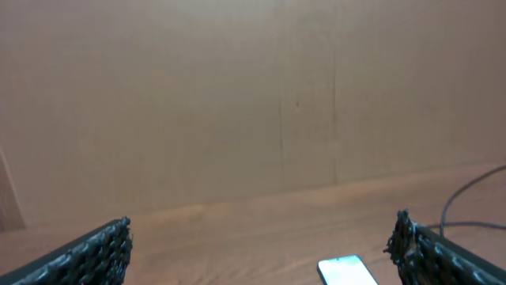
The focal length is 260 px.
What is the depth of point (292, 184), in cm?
70.6
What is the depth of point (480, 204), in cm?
56.3
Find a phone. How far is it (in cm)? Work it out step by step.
Pixel: (343, 270)
Opposite edges: (318, 269), (368, 269)
Size in pixels = 368 - 318 = 50 px
Real size ≈ 7.9 cm
Distance from the camera = focal length * real size / size in pixels = 260 * 7.9 / 50 = 41.1 cm
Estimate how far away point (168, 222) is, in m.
0.613
